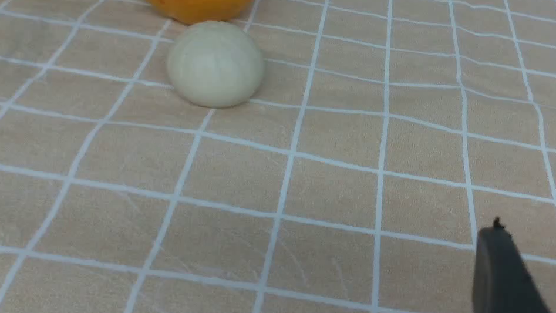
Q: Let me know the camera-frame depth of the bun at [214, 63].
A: The bun at [214, 63] sits about 27.9 cm away.
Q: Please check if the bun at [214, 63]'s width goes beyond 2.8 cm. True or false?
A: True.
